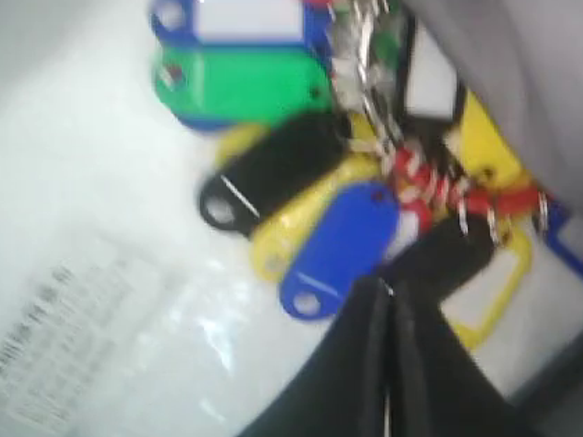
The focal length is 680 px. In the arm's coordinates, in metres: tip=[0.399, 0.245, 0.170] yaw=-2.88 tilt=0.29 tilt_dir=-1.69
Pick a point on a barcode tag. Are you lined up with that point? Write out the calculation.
Barcode tag: pixel (89, 301)
Going straight down, the gripper lands at: (354, 234)
Error right in the image ≈ -0.073 m
Error up in the image ≈ -0.019 m
Image right, in the arm's axes = (cos(yaw), sin(yaw)) = (cos(-2.88), sin(-2.88)) = (-0.966, -0.259)
Image up, in the arm's axes = (-sin(yaw), cos(yaw)) = (0.259, -0.966)
Move = error right · image right + error up · image up = -0.073 · (-0.966, -0.259) + (-0.019) · (0.259, -0.966) = (0.066, 0.037) m
New position = tip + move = (0.399, 0.245) + (0.066, 0.037) = (0.465, 0.282) m
Distance to move = √(0.066² + 0.037²) = 0.076 m
Lined up (within 0.02 m)? 0.076 ≥ 0.02, so no
